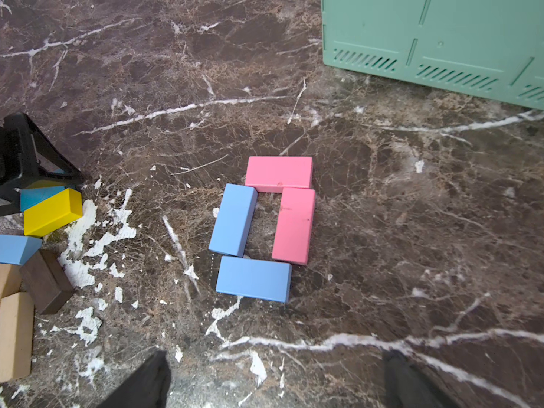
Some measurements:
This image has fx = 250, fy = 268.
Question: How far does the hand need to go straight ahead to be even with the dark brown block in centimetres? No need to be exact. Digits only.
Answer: 14

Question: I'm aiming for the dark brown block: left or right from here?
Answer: left

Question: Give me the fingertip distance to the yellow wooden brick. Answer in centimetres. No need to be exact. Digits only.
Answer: 31

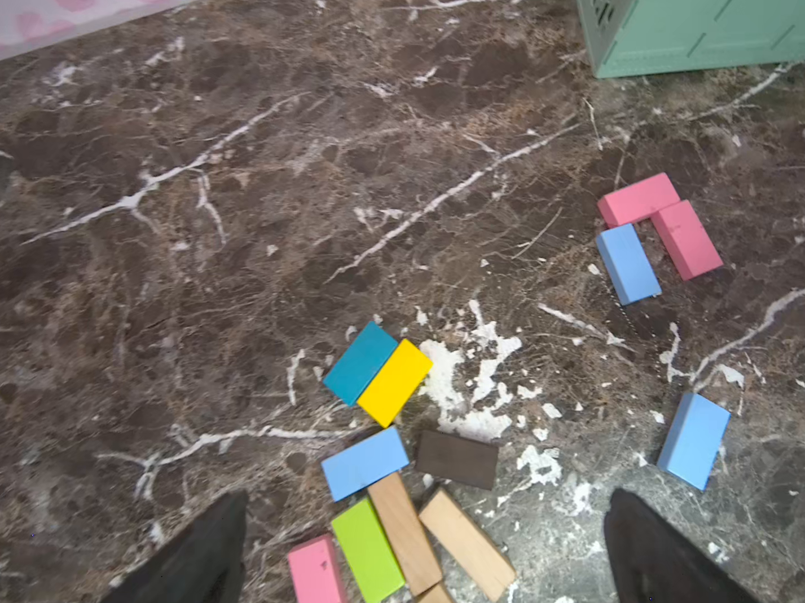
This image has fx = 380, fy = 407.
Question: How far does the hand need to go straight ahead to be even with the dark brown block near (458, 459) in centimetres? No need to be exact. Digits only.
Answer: 14

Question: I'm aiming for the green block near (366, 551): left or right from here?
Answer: left

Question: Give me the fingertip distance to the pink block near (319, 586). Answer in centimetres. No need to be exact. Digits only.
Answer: 23

